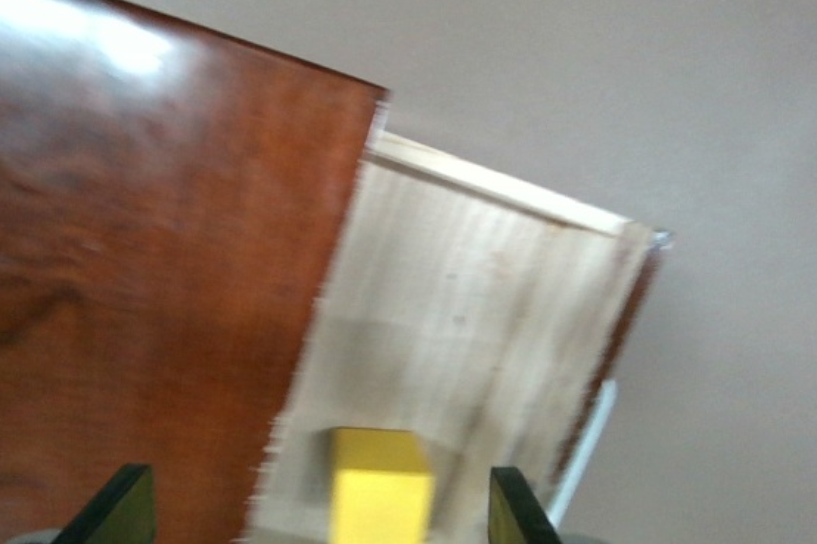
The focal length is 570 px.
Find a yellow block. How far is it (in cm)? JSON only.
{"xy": [384, 481], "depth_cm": 29.7}
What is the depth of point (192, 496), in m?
0.254
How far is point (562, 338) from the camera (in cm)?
29.8
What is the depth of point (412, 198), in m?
0.319
